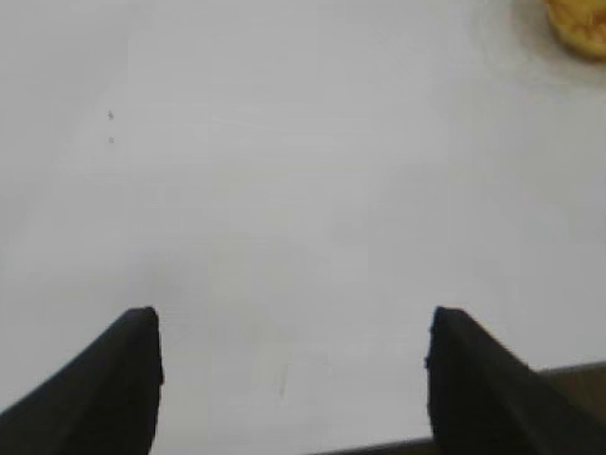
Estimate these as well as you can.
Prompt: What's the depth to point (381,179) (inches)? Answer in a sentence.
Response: The distance from the camera to point (381,179) is 15.2 in.

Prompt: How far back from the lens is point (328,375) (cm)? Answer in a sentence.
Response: The range from the camera to point (328,375) is 33.2 cm.

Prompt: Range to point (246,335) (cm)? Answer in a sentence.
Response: In this image, the depth of point (246,335) is roughly 34.0 cm.

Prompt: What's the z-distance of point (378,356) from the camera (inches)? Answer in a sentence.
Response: The range from the camera to point (378,356) is 13.3 in.

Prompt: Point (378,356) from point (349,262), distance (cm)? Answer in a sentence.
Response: Point (349,262) lies at a distance from point (378,356) of about 5.4 cm.

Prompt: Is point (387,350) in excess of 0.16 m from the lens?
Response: yep

